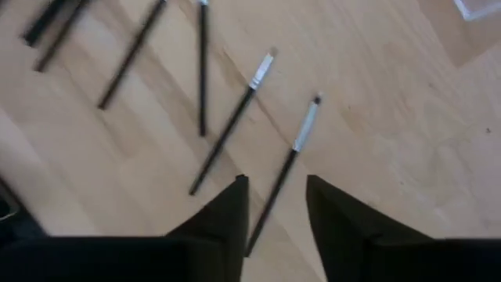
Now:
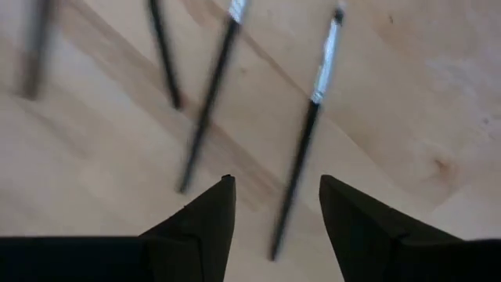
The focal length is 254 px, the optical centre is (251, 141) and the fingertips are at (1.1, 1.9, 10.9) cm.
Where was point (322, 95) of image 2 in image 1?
[299, 146]
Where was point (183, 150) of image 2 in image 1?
[199, 165]
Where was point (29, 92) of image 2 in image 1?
[103, 104]
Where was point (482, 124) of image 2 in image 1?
[399, 184]
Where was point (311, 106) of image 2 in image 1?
[291, 152]
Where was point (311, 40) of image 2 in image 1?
[298, 111]
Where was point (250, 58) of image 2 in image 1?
[257, 113]
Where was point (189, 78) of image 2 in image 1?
[214, 118]
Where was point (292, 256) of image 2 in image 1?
[262, 254]
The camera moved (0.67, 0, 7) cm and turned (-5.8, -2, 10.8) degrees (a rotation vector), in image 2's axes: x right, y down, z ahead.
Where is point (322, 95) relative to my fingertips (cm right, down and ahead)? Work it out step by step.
Match in image 1: (299, 146)
Lens distortion: small
Without the rotation = (299, 146) rotated by (5.8, 2, -10.8) degrees = (306, 110)
Disparity in x = 306 - 322 = -16 px
Pixels from centre = 306 - 251 = 55 px
Depth = (focal length * move right - pixels from centre * move ahead) / disparity = (254 * 0.67 - 55 * 7) / (-16) = (170.18 - 385) / (-16) = -214.82 / (-16) = 13.4 cm
Right of the camera = (x - centre x) * depth / focal length = (322 - 251) * 13.4 / 254 = 3.7 cm
Down from the camera = (y - centre y) * depth / focal length = (95 - 141) * 13.4 / 254 = -2.4 cm
From the fingertips = (right, down, depth) - fingertips = (3.7, -2.4, 13.4) - (1.1, 1.9, 10.9) = (2.6, -4.3, 2.5) cm
Would the fingertips close on that exact spot? no
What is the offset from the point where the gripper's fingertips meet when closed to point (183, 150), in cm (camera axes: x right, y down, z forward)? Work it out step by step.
Match in image 1: (199, 165)
Lens distortion: small
Without the rotation = (199, 165) rotated by (5.8, 2, -10.8) degrees = (211, 148)
Disparity in x = 211 - 183 = 28 px
Pixels from centre = 211 - 251 = -40 px
Depth = (focal length * move right - pixels from centre * move ahead) / disparity = (254 * 0.67 - (-40) * 7) / 28 = (170.18 - (-280)) / 28 = 450.18 / 28 = 16.1 cm
Right of the camera = (x - centre x) * depth / focal length = (183 - 251) * 16.1 / 254 = -4.3 cm
Down from the camera = (y - centre y) * depth / focal length = (150 - 141) * 16.1 / 254 = 0.6 cm
From the fingertips = (right, down, depth) - fingertips = (-4.3, 0.6, 16.1) - (1.1, 1.9, 10.9) = (-5.4, -1.3, 5.2) cm
Would the fingertips close on that exact spot? no
